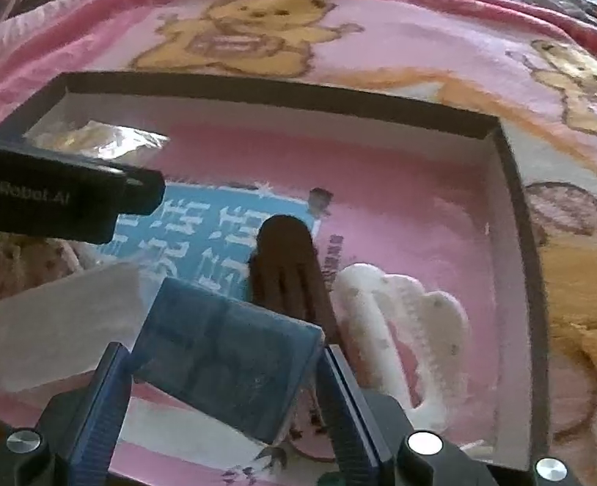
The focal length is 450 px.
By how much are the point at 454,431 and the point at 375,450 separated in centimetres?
10.0

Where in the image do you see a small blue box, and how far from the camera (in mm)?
[227,357], 104 mm

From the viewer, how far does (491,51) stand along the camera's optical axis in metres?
0.399

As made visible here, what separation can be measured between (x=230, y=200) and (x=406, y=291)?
11.0 centimetres

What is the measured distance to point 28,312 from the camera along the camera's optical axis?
0.516 feet

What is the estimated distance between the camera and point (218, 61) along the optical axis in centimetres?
35.6

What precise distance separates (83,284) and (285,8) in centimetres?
39.5

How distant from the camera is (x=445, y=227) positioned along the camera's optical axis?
23.2 centimetres

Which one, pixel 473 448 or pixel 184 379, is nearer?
pixel 184 379

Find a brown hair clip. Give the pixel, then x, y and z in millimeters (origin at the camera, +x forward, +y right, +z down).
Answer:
(289,259), at (189, -4, 7)

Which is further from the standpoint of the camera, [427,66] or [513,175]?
[427,66]

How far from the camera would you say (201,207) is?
232 mm

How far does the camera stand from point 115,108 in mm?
287

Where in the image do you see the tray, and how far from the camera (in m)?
(279,92), 0.267 m

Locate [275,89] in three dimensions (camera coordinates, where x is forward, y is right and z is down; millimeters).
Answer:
(267, -12, -95)

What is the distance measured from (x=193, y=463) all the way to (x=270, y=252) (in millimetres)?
91

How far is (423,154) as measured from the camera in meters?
0.264

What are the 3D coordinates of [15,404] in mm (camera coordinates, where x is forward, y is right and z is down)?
(149, -114, 68)

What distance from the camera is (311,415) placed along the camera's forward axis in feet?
0.503

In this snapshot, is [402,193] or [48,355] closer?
[48,355]
